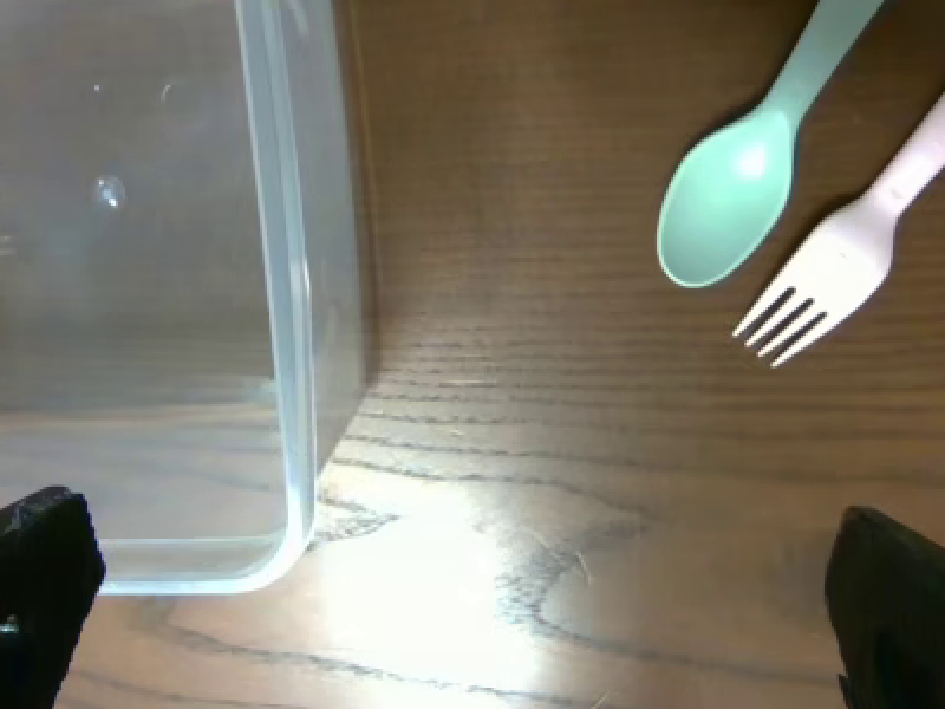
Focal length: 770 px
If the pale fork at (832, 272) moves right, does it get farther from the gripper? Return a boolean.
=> True
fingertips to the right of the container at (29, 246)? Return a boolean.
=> True
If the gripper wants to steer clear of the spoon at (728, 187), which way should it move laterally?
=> Left
